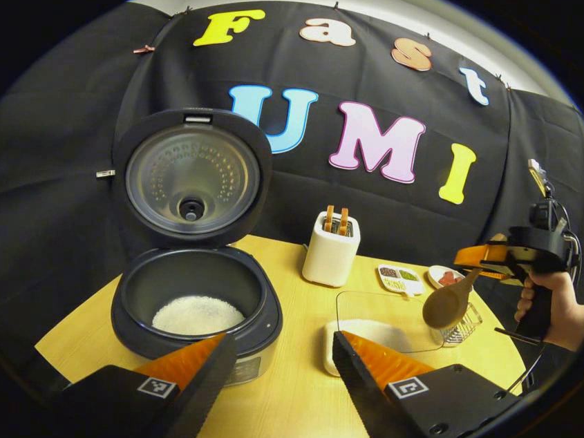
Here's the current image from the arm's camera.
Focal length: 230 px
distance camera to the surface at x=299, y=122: 72.5 centimeters
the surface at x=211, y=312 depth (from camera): 33.2 centimeters
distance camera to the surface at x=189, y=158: 27.5 centimeters
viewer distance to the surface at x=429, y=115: 66.9 centimeters
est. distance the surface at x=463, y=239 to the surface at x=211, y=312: 101.5 centimeters
